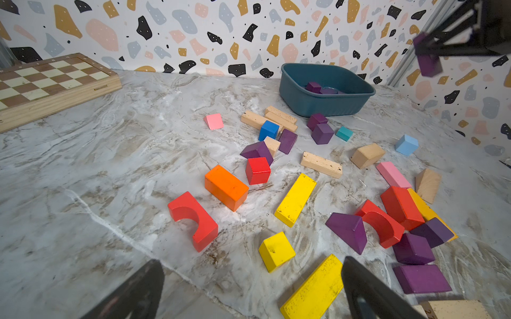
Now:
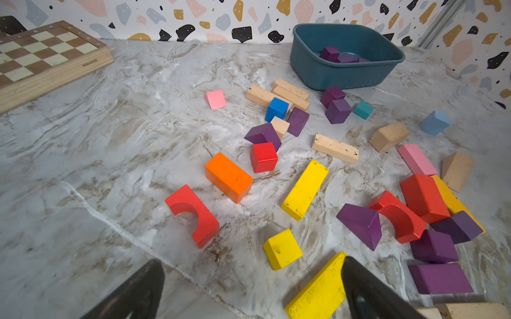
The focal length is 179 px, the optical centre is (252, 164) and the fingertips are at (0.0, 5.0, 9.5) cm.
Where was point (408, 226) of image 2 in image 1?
[389, 231]
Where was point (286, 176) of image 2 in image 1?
[278, 188]
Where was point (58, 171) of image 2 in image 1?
[63, 180]
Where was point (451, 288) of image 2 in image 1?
[432, 287]
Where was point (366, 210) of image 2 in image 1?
[351, 217]
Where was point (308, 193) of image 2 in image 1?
[299, 202]
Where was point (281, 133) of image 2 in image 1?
[272, 150]
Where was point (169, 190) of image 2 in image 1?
[170, 198]
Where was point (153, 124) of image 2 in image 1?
[156, 141]
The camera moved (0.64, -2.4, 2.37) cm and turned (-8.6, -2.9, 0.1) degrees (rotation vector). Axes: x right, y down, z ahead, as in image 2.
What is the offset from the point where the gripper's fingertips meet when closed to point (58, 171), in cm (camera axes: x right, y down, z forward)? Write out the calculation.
Same point in image 1: (63, 180)
Lens distortion: small
Without the rotation = (63, 180) rotated by (8.6, 2.9, -0.1) degrees = (82, 153)
Shift in x = 82 - 58 = 24 px
Pixels from centre = 82 - 252 = -170 px
Depth = (focal length · move right - pixels from centre · move ahead) / shift = (179 · 0.64 - (-170) · 2.37) / 24 = (114.56 - (-402.9)) / 24 = 517.46 / 24 = 21.6 cm
Right of the camera = (x - centre x) · depth / focal length = (58 - 252) · 21.6 / 179 = -23.4 cm
Down from the camera = (y - centre y) · depth / focal length = (171 - 164) · 21.6 / 179 = 0.8 cm
Offset = (right, down, depth) - fingertips = (-23.4, 0.8, 21.6) - (0.0, 5.0, 9.5) = (-23.4, -4.2, 12.1) cm
Between the fingers? no
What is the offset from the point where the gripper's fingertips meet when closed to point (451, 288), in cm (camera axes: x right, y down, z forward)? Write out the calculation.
Same point in image 1: (432, 287)
Lens distortion: small
Without the rotation = (432, 287) rotated by (8.6, 2.9, -0.1) degrees = (434, 256)
Shift in y = 256 - 288 = -32 px
Pixels from centre = 256 - 164 = 92 px
Depth = (focal length · move down - pixels from centre · move ahead) / shift = (179 · (-2.4) - 92 · 2.37) / (-32) = (-429.6 - 218.04) / (-32) = -647.64 / (-32) = 20.2 cm
Right of the camera ≈ 22.6 cm
Down from the camera ≈ 13.1 cm
Offset = (right, down, depth) - fingertips = (22.6, 13.1, 20.2) - (0.0, 5.0, 9.5) = (22.6, 8.1, 10.7) cm
Between the fingers? no
